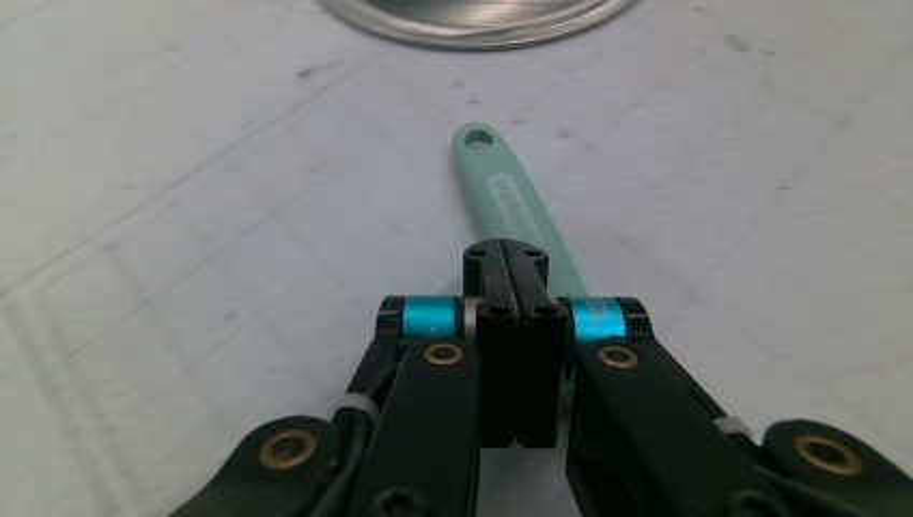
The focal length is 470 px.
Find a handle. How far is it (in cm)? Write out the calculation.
Pixel: (502, 194)
Endpoints: (479, 234), (539, 201)
Size in pixels = √((539 − 479)² + (234 − 201)²) = 68 px
Actual size ≈ 1.8 cm
Distance from the camera = focal length × actual size / size in pixels = 470 × 1.8 / 68 = 12.4 cm
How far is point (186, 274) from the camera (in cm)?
12.1
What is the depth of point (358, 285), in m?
0.117
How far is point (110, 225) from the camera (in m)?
0.130
